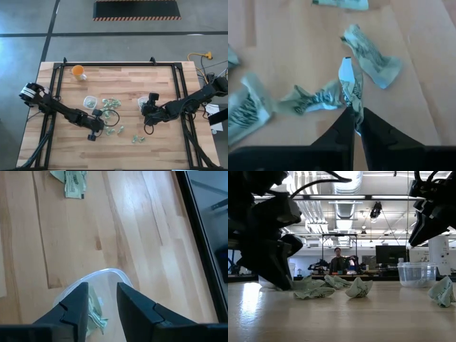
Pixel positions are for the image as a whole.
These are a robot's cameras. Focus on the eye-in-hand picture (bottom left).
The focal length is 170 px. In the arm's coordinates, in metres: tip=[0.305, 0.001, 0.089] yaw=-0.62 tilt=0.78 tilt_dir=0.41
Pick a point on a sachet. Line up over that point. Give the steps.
Sachet: at (95, 316)
Where the gripper would land: (59, 300)
Error right in the picture ≈ 0.049 m
Error up in the picture ≈ -0.018 m
Picture right, in the arm's axes = (cos(yaw), sin(yaw)) = (cos(-0.62), sin(-0.62)) = (0.814, -0.581)
Picture up, in the arm's axes = (-sin(yaw), cos(yaw)) = (0.581, 0.814)
Move = error right * picture right + error up * picture up = 0.049 * (0.814, -0.581) + (-0.018) * (0.581, 0.814) = (0.029, -0.043) m
Goal = tip + move = (0.305, 0.001) + (0.029, -0.043) = (0.334, -0.042) m
Length of the move = sqrt(0.029^2 + (-0.043)^2) = 0.052 m
Lined up to begin with (within 0.02 m)? 0.052 >= 0.02, so no
